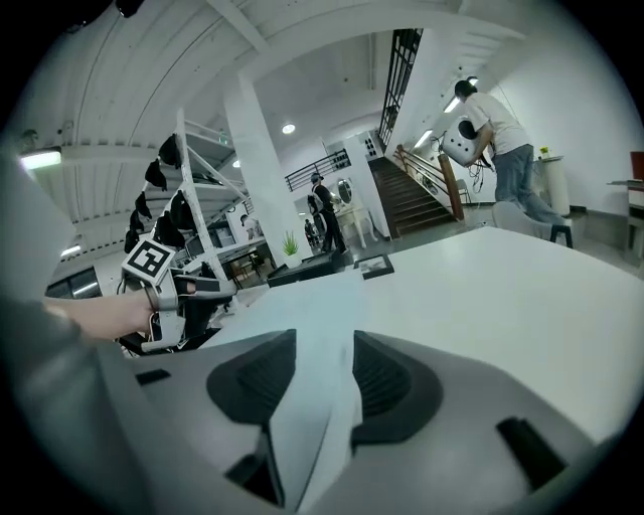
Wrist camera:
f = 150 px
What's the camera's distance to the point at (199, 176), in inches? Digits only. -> 34.2
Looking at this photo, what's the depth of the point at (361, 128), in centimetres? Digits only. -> 513.5
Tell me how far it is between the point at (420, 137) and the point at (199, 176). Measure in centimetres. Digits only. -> 537.0
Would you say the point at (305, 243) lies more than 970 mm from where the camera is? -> yes
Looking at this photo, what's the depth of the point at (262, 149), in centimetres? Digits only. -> 96.4
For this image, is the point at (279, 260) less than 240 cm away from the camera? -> yes
